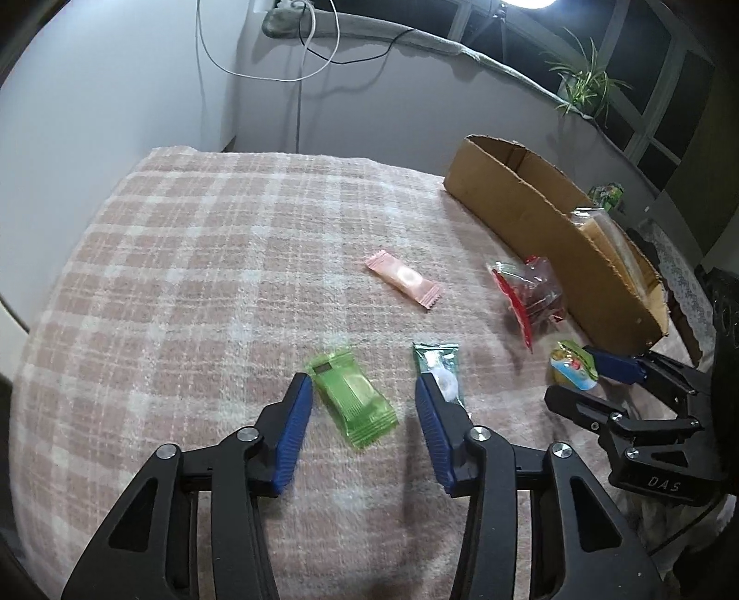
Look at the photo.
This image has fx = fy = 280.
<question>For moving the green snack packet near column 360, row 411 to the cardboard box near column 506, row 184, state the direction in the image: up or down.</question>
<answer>up</answer>
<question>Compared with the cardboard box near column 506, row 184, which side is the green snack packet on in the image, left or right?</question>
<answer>left</answer>
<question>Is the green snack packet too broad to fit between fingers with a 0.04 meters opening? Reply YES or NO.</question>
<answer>NO</answer>
